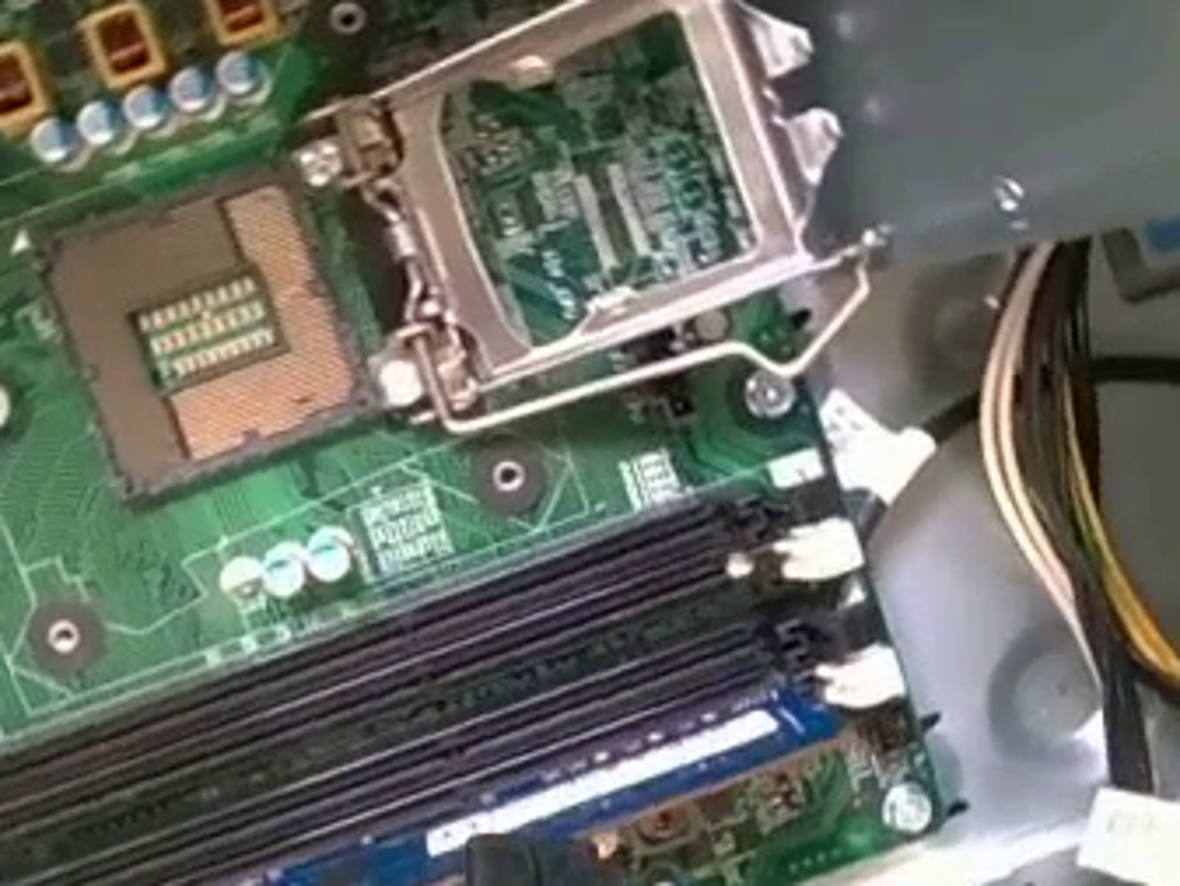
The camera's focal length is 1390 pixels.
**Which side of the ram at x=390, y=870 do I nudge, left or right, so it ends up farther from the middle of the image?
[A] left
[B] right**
[B] right

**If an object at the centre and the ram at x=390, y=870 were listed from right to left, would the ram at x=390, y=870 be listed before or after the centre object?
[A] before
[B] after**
[B] after

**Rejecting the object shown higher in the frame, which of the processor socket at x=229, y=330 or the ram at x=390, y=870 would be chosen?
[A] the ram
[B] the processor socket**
[A] the ram

